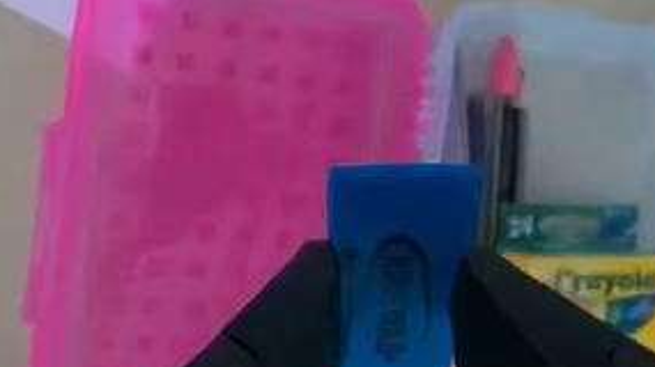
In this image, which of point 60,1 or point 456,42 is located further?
point 456,42

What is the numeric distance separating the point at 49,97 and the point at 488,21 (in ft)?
0.625

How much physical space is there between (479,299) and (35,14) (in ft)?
0.858

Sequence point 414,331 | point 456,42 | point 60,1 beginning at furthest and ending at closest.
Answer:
1. point 456,42
2. point 60,1
3. point 414,331

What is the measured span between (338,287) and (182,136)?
0.220 meters

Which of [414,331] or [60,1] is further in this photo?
[60,1]

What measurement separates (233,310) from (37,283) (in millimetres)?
82

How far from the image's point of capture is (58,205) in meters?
0.310

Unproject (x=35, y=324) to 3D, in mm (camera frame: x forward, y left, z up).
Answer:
(312, 122, -59)

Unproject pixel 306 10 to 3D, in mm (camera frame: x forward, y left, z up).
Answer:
(313, 9, 73)

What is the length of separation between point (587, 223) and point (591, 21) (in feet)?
0.300

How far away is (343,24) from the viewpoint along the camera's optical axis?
1.037ft

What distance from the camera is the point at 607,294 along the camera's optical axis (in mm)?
306

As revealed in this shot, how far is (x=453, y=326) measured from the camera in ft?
0.350

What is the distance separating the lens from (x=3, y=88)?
0.302m

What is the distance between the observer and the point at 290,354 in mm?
74

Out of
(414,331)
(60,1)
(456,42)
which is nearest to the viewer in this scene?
(414,331)

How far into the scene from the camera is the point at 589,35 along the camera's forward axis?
0.335 meters

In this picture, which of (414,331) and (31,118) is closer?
(414,331)

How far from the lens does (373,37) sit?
318 mm

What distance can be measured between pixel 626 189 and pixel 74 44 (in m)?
0.253

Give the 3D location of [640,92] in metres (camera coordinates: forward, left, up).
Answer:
(0.341, -0.144, 0.042)

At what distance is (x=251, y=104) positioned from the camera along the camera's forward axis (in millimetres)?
312
